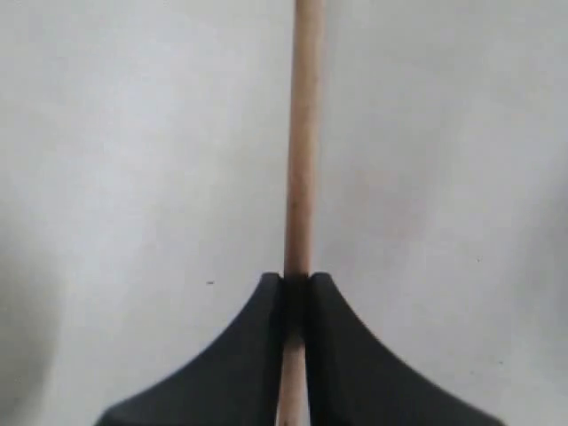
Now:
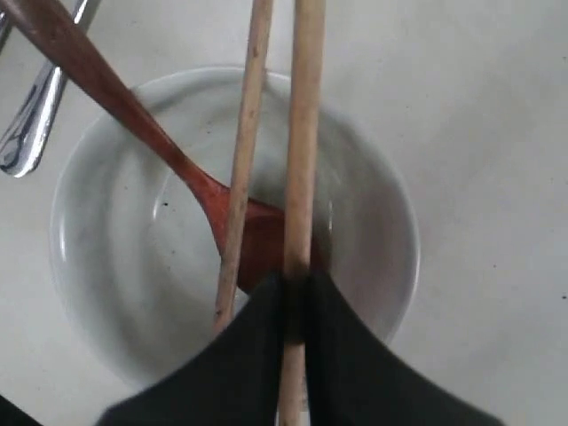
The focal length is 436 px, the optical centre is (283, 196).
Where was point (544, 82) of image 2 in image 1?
[58, 90]
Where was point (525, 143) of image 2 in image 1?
[76, 154]
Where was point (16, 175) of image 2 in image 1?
out of view
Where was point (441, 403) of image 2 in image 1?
on the gripper
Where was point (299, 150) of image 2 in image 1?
moved
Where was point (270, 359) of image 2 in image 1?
on the gripper
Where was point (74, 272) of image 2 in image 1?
out of view
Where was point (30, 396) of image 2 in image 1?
out of view
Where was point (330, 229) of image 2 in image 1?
out of view
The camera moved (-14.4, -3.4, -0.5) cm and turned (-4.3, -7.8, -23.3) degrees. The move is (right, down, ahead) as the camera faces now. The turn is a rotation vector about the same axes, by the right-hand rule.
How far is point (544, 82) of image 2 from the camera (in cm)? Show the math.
In image 1: (58, 90)
Lens distortion: small
With the camera's turn undone = (58, 90) rotated by (4.3, 7.8, 23.3) degrees = (186, -6)
Parallax in x = 186 - 544 = -358 px
Pixels from centre = 186 - 283 = -97 px
Depth = (focal length · move right - pixels from centre · move ahead) / parallax = (436 · (-14.4) - (-97) · (-0.5)) / (-358) = (-6278.4 - 48.5) / (-358) = -6326.9 / (-358) = 17.7 cm
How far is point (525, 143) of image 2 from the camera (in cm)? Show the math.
In image 1: (76, 154)
Lens distortion: small
With the camera's turn undone = (76, 154) rotated by (4.3, 7.8, 23.3) degrees = (179, 60)
Parallax in x = 179 - 525 = -346 px
Pixels from centre = 179 - 283 = -104 px
Depth = (focal length · move right - pixels from centre · move ahead) / parallax = (436 · (-14.4) - (-104) · (-0.5)) / (-346) = (-6278.4 - 52) / (-346) = -6330.4 / (-346) = 18.3 cm
